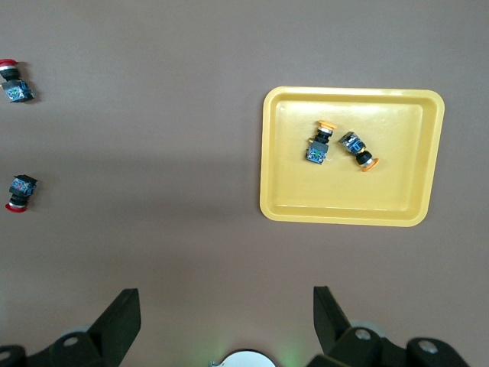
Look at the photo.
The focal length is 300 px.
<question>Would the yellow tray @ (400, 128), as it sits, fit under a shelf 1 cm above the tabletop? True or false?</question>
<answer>false</answer>
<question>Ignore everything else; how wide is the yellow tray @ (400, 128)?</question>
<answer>33.2 cm</answer>
